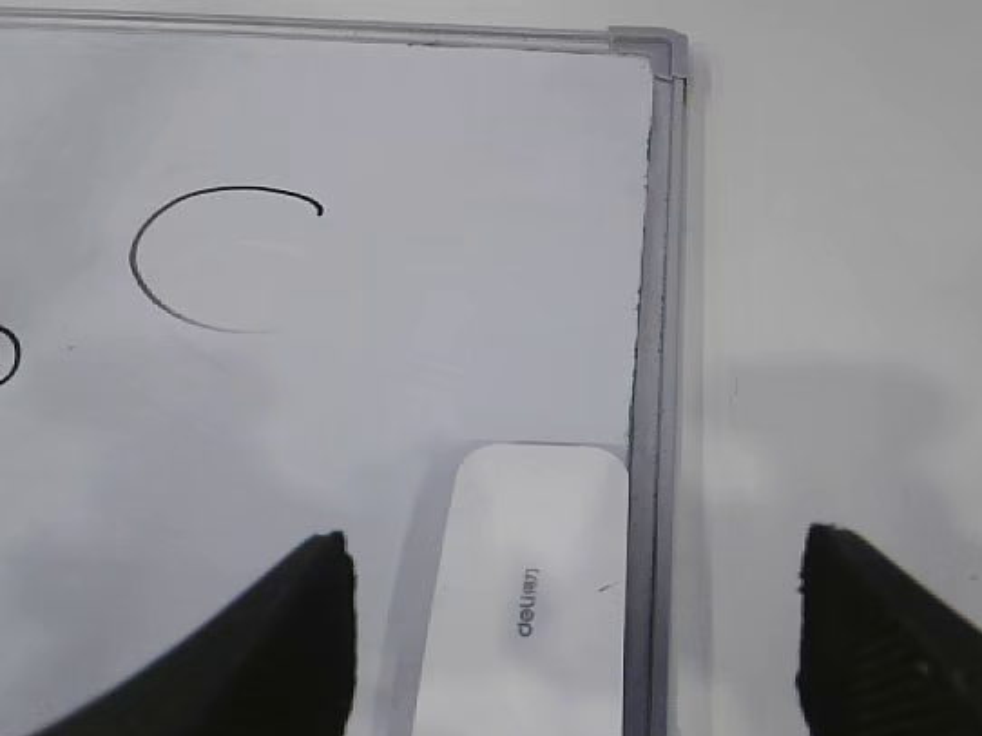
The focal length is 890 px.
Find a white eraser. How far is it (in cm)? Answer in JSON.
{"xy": [522, 642], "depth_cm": 27.2}
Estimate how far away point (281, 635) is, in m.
0.092
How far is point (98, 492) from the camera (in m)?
0.344
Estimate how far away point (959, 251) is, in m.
0.425
